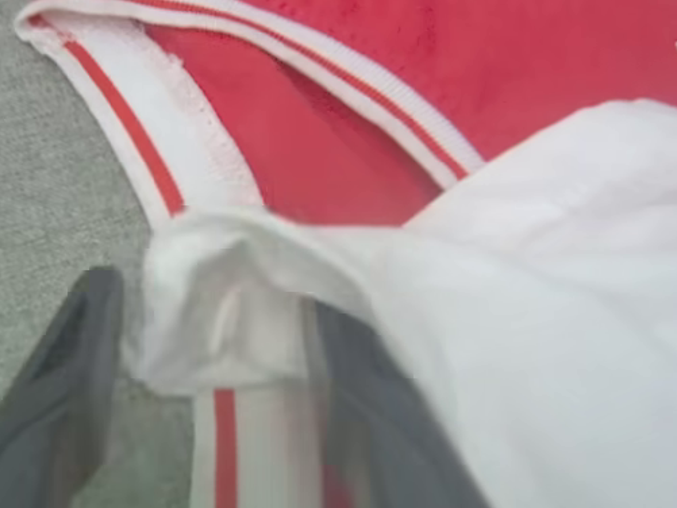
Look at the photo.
### How much distance separates the camera from the point at (138, 119), in mm?
141 millimetres

### What's the camera's distance to the point at (172, 6), in mm?
154 millimetres

### How far from the camera would you say the point at (384, 161) is, in mm?
146 millimetres

### the depth at the point at (196, 153), in mm?
138 millimetres

### I need to know if the point at (326, 197) is closer than 100 millimetres to the camera.
no

